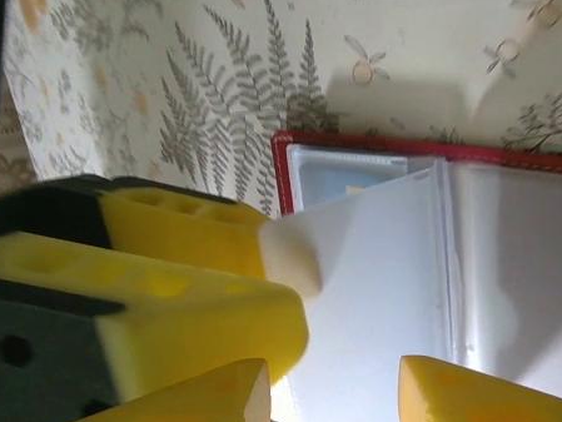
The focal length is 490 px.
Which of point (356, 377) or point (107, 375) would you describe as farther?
point (356, 377)

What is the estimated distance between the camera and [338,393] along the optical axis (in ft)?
0.463

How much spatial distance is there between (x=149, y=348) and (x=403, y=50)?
0.113 m

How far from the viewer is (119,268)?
10.0cm

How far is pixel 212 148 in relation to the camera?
0.842ft

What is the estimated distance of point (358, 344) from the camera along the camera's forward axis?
0.139m

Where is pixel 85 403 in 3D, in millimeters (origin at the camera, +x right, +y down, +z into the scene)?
(-33, 33, 87)

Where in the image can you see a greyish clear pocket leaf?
(363, 271)

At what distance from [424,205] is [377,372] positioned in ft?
0.171

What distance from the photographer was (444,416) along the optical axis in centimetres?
6.6

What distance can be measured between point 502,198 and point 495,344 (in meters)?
0.048

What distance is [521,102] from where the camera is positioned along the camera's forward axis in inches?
4.85

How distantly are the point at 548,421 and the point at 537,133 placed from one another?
8.3 centimetres

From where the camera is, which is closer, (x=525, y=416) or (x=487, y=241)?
(x=525, y=416)

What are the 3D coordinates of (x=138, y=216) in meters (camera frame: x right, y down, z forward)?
(-0.038, 0.001, 0.137)

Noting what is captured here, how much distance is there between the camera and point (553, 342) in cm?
13.0

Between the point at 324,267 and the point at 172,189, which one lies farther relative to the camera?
the point at 172,189

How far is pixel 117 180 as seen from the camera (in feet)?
0.503
